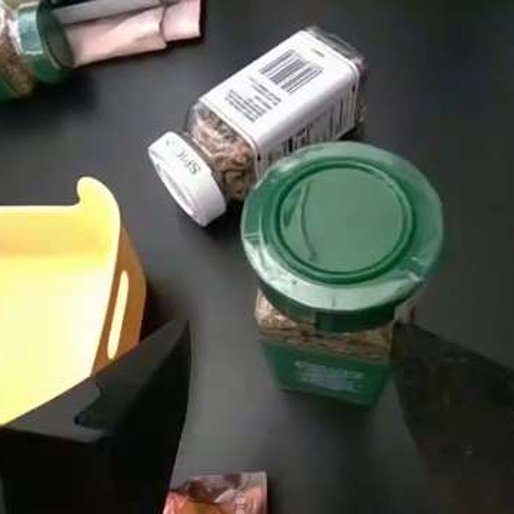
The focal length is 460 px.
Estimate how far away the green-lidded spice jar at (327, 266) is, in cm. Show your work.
Physical span ≈ 3.9 cm
Edge pixels: (244, 249), (421, 286)
Span in pixels = √((421 − 244)² + (286 − 249)²) = 181 px
Depth = focal length × physical span ÷ span in pixels = 460 × 3.9 ÷ 181 = 9.9 cm
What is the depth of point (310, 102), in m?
0.207
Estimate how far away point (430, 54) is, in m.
0.263
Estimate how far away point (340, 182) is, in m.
0.109
